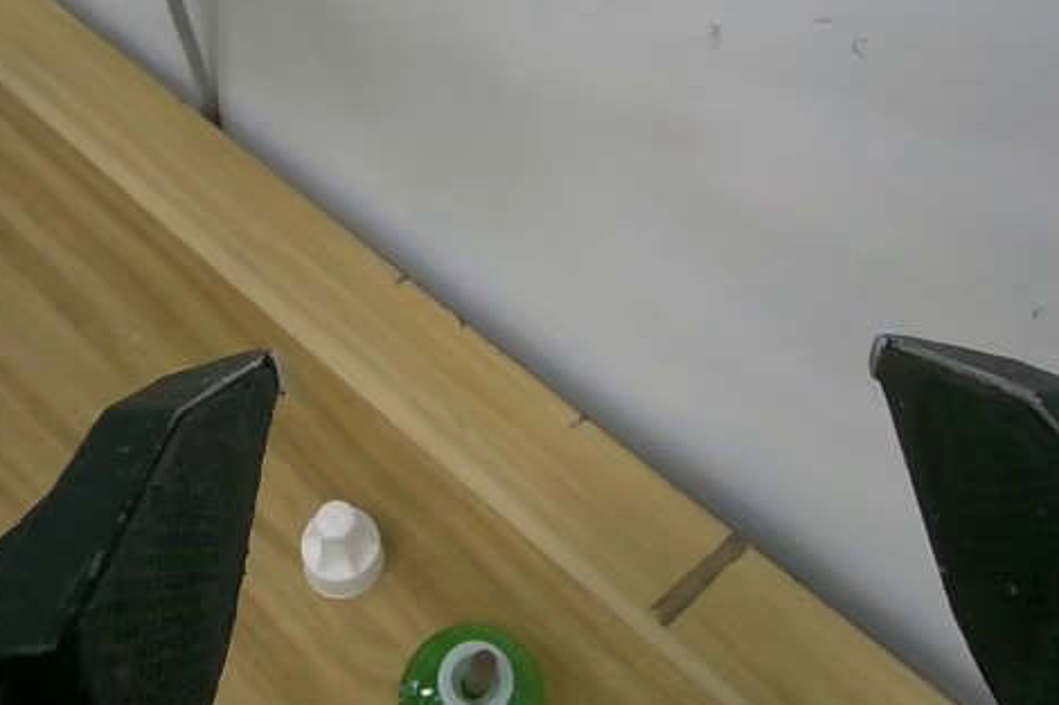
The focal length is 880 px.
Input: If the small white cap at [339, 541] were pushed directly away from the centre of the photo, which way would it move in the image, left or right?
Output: left
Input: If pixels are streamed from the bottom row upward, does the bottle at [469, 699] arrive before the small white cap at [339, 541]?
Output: yes
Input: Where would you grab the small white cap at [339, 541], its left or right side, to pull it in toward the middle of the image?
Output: right
